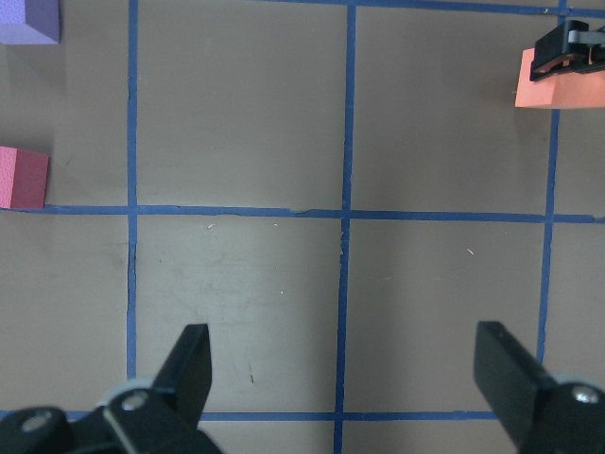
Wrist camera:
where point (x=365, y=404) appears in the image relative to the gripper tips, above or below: below
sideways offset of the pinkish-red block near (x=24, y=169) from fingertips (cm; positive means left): 31
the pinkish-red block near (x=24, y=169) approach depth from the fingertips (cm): 29
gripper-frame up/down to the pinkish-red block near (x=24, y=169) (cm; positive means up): 3
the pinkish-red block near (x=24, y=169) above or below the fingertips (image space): above
